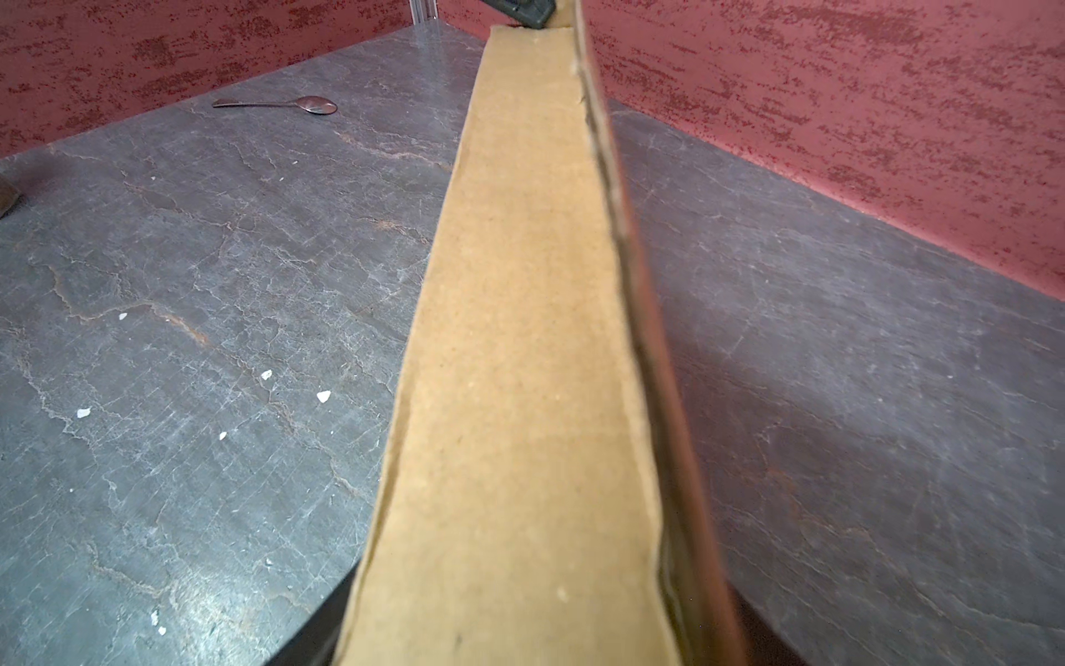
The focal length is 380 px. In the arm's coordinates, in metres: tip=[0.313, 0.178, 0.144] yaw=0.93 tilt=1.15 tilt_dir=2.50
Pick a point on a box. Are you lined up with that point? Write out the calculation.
Box: pixel (520, 345)
Spot straight below the gripper: (521, 537)
Offset right in the image ~ 0.000 m
Offset up in the image ~ 0.030 m
Image right, in the arm's axes = (cos(yaw), sin(yaw)) = (cos(0.93), sin(0.93)) = (0.598, 0.802)
Image up, in the arm's axes = (-sin(yaw), cos(yaw)) = (-0.802, 0.598)
Move = offset right * image right + offset up * image up = 0.000 * (0.598, 0.802) + 0.030 * (-0.802, 0.598) = (-0.024, 0.018) m
New position = tip + move = (0.313, 0.178) + (-0.024, 0.018) = (0.289, 0.196) m
Length of the move = sqrt((-0.024)**2 + 0.018**2) = 0.030 m
Lined up (within 0.02 m)? 0.030 >= 0.02, so no
